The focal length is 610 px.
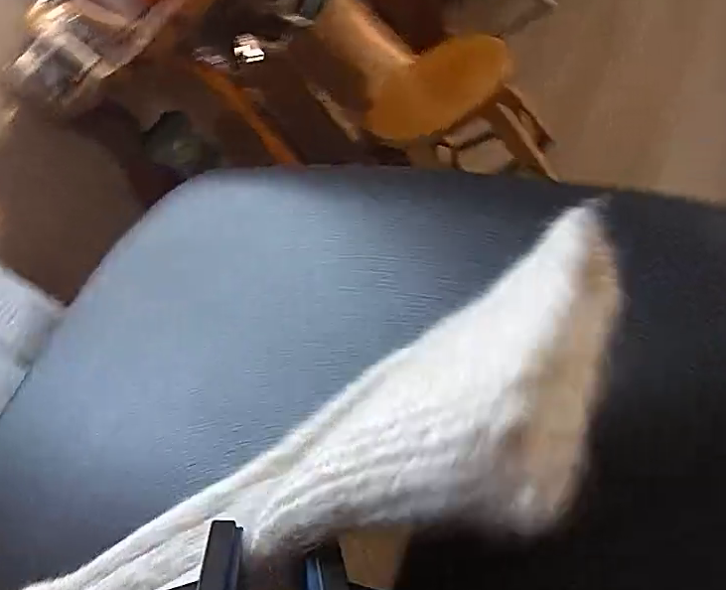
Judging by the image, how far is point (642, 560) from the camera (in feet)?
0.380

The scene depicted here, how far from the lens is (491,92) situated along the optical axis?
79.5 centimetres

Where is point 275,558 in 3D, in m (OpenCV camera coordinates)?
(-0.016, 0.051, 0.110)

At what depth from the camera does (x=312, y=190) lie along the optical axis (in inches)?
11.64

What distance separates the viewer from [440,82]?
0.880 meters

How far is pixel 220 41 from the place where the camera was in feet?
3.000

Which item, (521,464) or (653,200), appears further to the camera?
(653,200)

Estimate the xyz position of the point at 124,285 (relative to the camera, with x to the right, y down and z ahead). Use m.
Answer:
(-0.151, -0.008, 0.369)

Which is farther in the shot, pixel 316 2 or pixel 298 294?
pixel 316 2

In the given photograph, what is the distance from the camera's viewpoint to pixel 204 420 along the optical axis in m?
0.238

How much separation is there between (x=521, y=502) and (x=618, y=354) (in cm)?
5.5

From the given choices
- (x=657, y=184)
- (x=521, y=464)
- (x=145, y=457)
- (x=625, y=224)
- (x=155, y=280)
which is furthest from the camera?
(x=657, y=184)

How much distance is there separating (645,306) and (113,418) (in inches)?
9.66

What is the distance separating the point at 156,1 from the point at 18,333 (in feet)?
2.186

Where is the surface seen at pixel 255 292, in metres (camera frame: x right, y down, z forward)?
(-0.048, -0.001, 0.270)

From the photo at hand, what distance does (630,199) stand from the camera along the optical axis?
0.605 ft

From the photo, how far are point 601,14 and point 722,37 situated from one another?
0.954ft

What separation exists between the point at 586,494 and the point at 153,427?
19.3cm

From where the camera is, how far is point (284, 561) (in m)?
0.109

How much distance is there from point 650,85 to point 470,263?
0.917m

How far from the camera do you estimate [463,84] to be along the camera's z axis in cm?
84.0

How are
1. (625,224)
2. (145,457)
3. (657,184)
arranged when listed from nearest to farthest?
(625,224), (145,457), (657,184)

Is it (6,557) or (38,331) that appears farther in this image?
(38,331)
